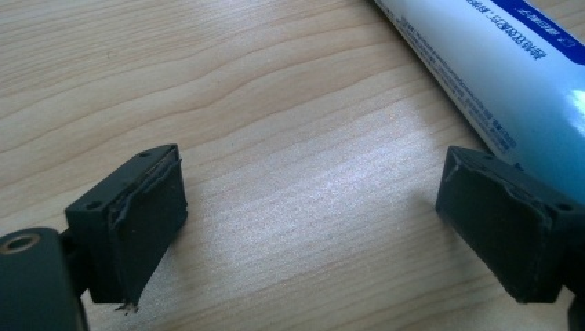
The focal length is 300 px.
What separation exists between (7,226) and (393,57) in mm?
157

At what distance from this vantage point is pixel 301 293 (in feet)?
0.302

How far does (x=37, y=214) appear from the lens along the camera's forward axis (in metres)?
0.100

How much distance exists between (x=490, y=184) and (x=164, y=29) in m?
0.139

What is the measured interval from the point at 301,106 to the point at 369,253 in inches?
2.37

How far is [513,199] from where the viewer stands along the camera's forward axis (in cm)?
6.5

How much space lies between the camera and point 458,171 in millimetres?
82

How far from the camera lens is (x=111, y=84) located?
0.121 metres

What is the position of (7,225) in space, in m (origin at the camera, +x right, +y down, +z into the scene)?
(-0.094, 0.020, 0.098)

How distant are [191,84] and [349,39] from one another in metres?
0.072

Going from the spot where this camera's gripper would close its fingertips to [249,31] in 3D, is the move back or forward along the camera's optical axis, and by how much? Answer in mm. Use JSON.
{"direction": "forward", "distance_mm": 23}

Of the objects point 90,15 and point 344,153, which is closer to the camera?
point 344,153

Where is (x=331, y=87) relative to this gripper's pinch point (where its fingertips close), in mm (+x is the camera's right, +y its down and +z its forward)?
(6, -34, 12)

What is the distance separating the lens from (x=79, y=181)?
10.5 cm

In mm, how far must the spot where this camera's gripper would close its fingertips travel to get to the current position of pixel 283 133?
20

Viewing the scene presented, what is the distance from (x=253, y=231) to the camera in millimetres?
99

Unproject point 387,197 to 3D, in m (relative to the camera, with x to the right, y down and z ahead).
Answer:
(0.033, 0.011, 0.105)

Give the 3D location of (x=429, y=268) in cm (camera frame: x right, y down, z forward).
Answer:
(4.4, 3.3, 9.6)

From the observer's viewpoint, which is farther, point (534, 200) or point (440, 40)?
point (440, 40)

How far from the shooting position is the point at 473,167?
77mm

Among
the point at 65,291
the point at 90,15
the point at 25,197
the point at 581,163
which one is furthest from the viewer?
the point at 90,15

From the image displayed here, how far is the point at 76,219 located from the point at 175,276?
42 mm

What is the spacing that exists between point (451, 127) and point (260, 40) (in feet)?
0.290

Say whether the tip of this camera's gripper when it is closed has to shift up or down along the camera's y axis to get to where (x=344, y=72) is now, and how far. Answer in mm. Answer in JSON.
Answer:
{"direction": "up", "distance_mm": 41}

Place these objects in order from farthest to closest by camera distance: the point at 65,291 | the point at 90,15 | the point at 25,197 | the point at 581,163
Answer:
the point at 90,15, the point at 25,197, the point at 581,163, the point at 65,291

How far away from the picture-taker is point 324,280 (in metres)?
0.094
